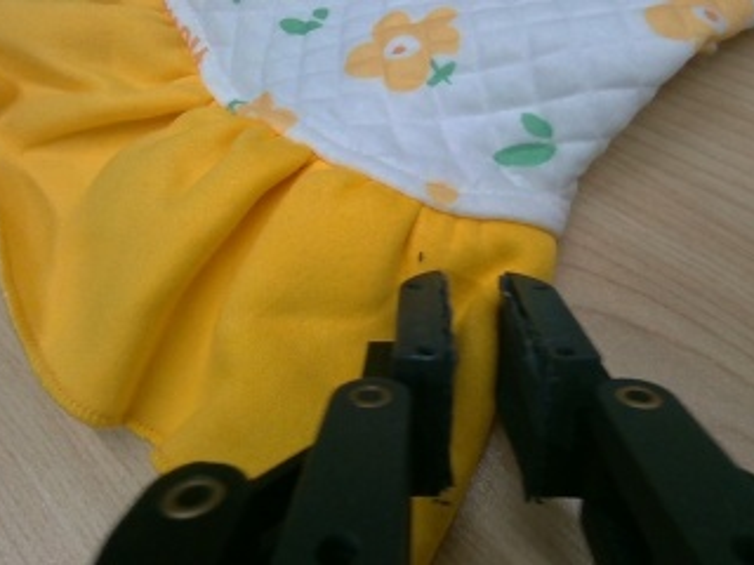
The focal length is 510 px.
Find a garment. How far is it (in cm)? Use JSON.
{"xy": [210, 250], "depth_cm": 10.5}
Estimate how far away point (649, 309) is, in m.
0.114
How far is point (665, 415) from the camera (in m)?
0.064
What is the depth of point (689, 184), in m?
0.127
